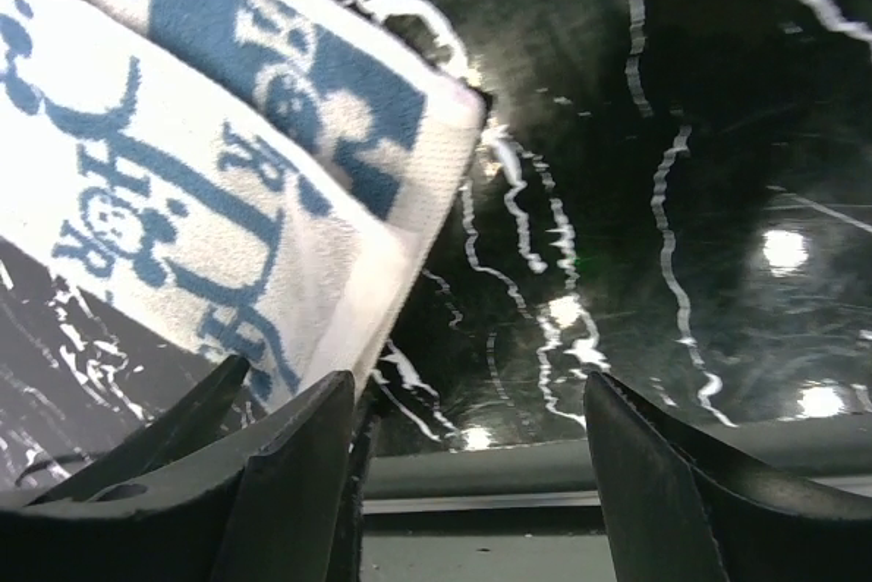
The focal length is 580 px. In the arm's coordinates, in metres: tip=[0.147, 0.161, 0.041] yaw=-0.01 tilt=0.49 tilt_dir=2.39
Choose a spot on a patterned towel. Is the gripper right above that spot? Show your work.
Patterned towel: pixel (154, 189)
Where the gripper would land: (508, 323)
Gap right in the picture ≈ -0.116 m
Gap up in the picture ≈ 0.033 m
Picture right, in the arm's axes = (cos(yaw), sin(yaw)) = (cos(-0.01), sin(-0.01)) = (1.000, -0.010)
Picture up, in the arm's axes = (-sin(yaw), cos(yaw)) = (0.010, 1.000)
Move = gap right · picture right + gap up · picture up = -0.116 · (1.000, -0.010) + 0.033 · (0.010, 1.000) = (-0.116, 0.034) m
New position = tip + move = (0.147, 0.161) + (-0.116, 0.034) = (0.031, 0.195) m
Distance to move = √((-0.116)² + 0.034²) = 0.121 m
Lined up (within 0.02 m)? 0.121 ≥ 0.02, so no
